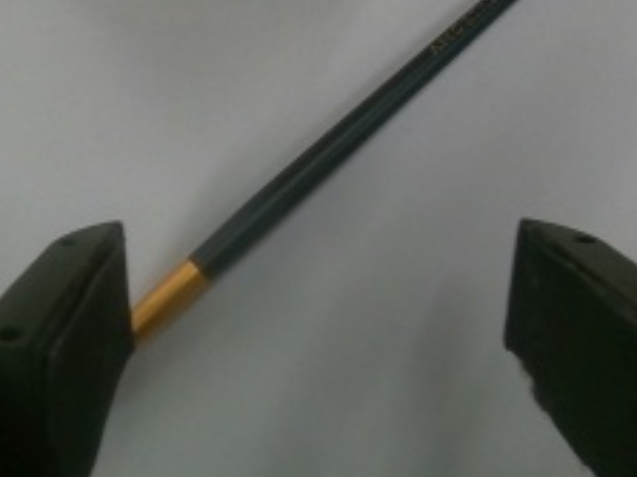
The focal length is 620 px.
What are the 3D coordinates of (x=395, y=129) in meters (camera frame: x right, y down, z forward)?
(0.018, -0.025, 0.145)

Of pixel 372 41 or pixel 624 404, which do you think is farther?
pixel 372 41

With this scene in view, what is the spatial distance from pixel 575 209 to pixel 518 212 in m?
0.01

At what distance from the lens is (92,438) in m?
0.08

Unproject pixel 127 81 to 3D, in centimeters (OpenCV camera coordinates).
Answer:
(-4.3, -3.6, 13.5)

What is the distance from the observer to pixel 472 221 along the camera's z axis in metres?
0.15

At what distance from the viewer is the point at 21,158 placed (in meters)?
0.13

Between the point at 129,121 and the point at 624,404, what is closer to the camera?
the point at 624,404

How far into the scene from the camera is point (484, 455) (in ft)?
0.49

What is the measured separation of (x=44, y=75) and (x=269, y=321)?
75 mm

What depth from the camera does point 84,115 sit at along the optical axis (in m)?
0.13

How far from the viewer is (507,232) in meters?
0.15

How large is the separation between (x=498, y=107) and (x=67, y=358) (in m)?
0.12

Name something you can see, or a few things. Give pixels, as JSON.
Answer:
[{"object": "gold band", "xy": [167, 301]}]

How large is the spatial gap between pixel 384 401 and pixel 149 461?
0.06 m

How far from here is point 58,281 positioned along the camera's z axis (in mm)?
76

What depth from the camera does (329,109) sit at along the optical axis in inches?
5.62

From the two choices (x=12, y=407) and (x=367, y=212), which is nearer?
(x=12, y=407)
